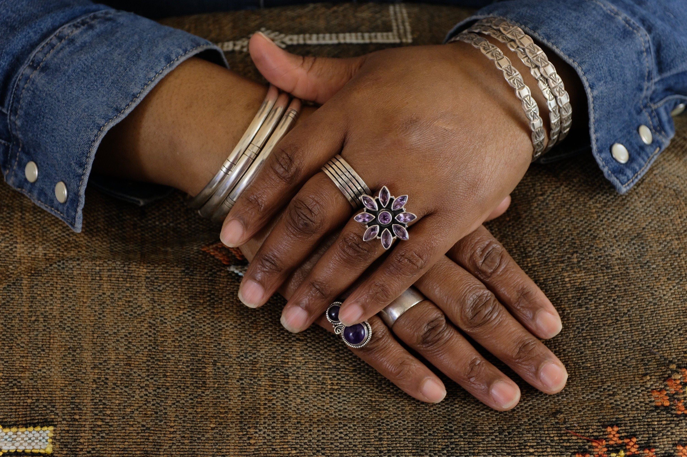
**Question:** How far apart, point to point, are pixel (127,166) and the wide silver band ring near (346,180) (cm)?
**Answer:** approximately 12.2 centimeters

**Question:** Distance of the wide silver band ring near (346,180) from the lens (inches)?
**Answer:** approximately 11.8 inches

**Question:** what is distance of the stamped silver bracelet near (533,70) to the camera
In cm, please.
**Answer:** approximately 32.5 centimeters

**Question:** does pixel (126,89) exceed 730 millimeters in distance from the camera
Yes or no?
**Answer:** no

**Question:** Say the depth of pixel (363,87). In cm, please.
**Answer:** approximately 31.7 centimeters

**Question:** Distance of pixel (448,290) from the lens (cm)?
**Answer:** approximately 32.3 centimeters

